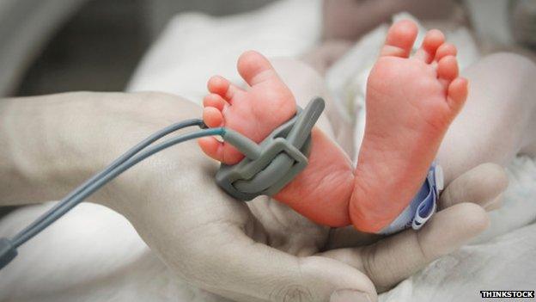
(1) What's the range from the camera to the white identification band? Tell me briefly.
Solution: About 31.0 centimeters from the camera.
